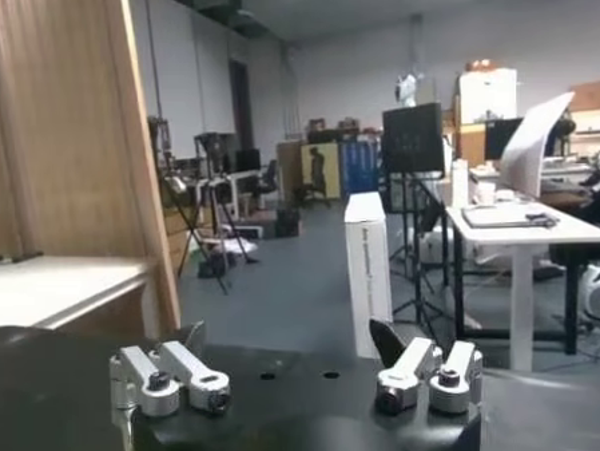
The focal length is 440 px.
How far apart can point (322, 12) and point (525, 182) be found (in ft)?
19.446

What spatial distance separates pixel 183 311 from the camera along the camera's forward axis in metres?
3.164

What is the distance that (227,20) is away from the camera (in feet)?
24.893

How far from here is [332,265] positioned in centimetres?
407.9

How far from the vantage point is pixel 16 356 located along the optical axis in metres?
0.737

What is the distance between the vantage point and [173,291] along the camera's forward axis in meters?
1.326

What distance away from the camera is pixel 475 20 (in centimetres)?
733.7

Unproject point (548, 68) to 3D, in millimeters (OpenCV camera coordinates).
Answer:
(3926, -2477, 7236)

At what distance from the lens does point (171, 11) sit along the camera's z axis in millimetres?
6586

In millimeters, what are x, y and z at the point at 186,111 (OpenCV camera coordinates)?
(-1796, -1786, 6820)

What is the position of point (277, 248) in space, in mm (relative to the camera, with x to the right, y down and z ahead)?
(-262, 253, 4906)

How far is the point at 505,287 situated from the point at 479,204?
5.375 feet

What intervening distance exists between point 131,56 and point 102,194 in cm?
58.5

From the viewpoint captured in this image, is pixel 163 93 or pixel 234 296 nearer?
pixel 234 296

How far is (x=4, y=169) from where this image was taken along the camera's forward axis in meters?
2.054

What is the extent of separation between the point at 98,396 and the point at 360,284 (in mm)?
832

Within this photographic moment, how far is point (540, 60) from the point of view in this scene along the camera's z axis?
7.242 meters

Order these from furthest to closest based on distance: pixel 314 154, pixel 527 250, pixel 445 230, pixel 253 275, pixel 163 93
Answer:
pixel 314 154 → pixel 163 93 → pixel 253 275 → pixel 445 230 → pixel 527 250

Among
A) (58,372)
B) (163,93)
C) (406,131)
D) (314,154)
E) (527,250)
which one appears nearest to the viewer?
(58,372)

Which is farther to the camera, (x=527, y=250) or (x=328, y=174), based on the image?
(x=328, y=174)

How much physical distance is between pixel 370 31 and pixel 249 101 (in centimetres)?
239.9

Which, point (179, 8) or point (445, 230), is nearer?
point (445, 230)

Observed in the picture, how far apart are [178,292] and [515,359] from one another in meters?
2.721
